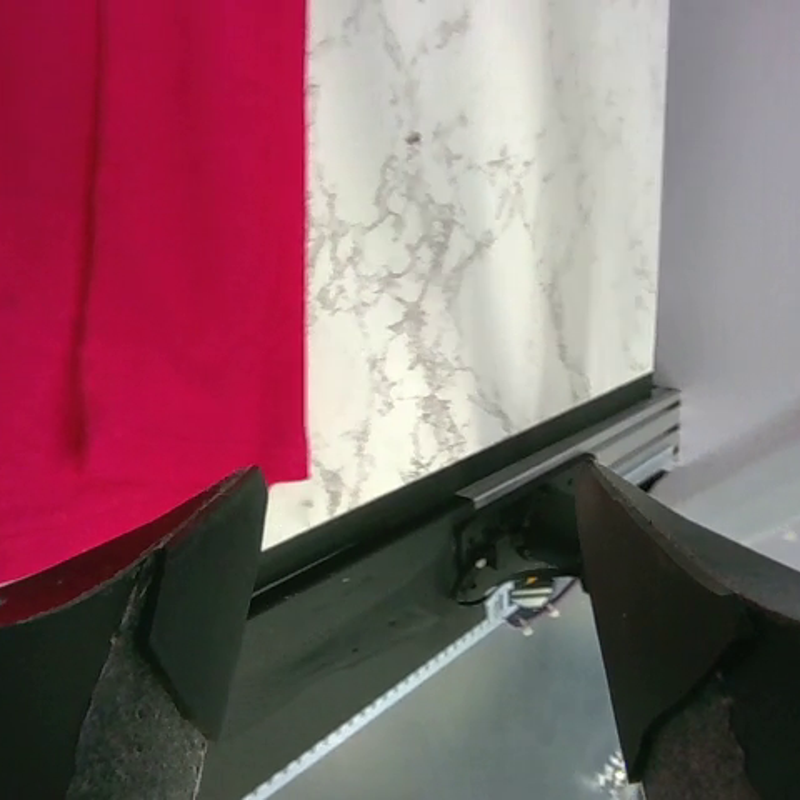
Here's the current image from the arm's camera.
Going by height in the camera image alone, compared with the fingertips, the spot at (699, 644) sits lower.
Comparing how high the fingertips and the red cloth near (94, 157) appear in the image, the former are lower.
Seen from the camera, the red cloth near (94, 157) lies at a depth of 11 inches.
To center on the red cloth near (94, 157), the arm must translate left.
